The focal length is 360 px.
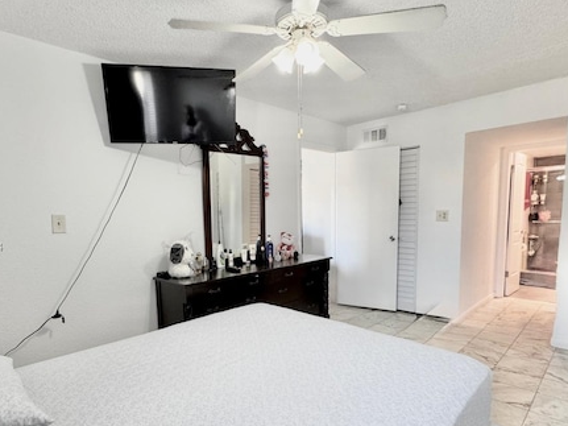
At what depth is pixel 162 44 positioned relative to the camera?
7.38ft

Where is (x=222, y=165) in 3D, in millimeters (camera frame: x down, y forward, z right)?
(-388, 3064, -537)

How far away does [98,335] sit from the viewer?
7.54 feet

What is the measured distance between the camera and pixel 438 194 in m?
3.95

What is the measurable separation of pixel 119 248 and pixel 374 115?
3051 mm

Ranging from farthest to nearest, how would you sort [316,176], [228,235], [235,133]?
[316,176] → [228,235] → [235,133]

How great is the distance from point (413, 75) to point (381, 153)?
1.32 metres

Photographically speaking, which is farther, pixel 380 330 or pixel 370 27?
pixel 380 330

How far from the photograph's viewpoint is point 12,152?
199cm

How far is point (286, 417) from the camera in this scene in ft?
3.25

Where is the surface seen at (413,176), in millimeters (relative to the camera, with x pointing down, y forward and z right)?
(-381, 4161, 1406)

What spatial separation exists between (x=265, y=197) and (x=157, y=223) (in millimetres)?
1140

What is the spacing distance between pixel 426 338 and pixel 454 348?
28cm

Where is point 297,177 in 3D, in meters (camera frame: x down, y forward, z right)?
(-0.35, 3.84, 0.12)

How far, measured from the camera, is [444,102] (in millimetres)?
3770

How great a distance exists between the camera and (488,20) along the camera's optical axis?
215 cm

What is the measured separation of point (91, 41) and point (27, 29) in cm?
33

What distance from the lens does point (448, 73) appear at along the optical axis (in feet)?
9.64

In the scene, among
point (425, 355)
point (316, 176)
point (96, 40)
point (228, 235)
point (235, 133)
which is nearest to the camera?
point (425, 355)

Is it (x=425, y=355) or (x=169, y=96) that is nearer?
(x=425, y=355)

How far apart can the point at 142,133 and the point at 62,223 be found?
0.77 m

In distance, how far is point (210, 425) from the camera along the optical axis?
937 mm

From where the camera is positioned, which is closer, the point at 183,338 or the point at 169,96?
the point at 183,338
